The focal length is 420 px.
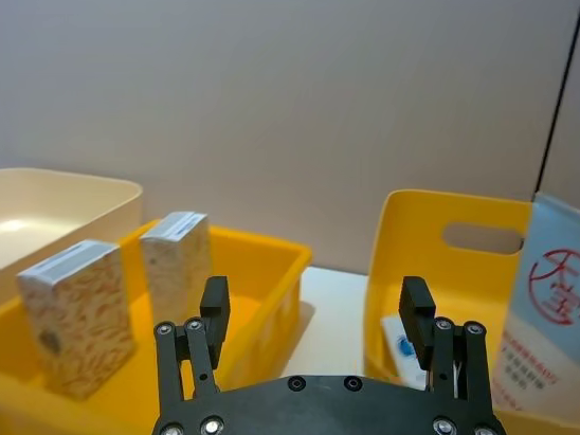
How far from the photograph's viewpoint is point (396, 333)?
34.9 cm

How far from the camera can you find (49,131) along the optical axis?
560mm

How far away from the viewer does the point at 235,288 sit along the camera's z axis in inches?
17.18

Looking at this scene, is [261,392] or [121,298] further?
[121,298]

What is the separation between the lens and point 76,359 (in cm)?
28.9

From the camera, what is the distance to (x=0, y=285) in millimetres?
324

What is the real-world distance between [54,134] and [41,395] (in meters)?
0.440

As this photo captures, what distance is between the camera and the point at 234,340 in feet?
0.894

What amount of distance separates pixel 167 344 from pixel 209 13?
403 millimetres

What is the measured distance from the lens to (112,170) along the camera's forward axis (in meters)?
0.553

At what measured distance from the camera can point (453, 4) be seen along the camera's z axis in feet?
1.250

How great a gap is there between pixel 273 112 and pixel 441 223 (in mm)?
218

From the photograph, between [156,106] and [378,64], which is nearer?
[378,64]

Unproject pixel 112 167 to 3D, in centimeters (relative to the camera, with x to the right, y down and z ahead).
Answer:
(-23.6, -6.6, 55.1)

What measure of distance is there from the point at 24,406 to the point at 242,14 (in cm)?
39.2

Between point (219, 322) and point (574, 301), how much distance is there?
16.9 centimetres

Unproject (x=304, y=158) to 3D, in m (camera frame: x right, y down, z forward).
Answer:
(0.016, -0.068, 0.473)

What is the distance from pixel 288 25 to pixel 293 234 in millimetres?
236

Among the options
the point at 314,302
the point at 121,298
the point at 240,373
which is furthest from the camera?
the point at 314,302

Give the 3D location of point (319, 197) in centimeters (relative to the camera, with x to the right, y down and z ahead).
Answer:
(3.4, -2.4, 48.4)

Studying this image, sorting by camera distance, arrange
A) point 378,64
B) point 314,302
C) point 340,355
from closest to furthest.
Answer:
point 340,355 → point 378,64 → point 314,302

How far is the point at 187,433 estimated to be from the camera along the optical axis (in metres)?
0.110

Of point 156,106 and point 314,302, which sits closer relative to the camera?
point 314,302
